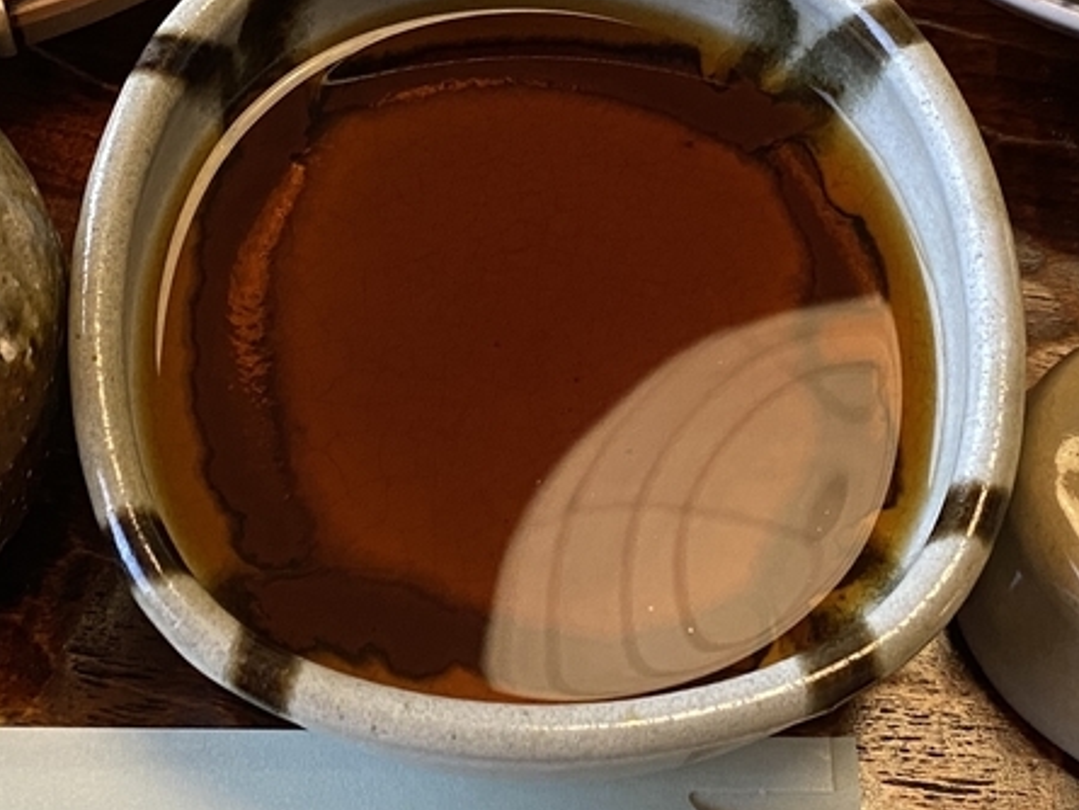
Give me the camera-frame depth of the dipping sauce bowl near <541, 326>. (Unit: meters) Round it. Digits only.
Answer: 0.25
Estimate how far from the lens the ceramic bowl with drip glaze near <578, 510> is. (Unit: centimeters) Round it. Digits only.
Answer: 24
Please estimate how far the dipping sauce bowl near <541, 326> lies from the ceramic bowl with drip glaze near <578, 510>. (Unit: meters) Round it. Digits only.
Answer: 0.02
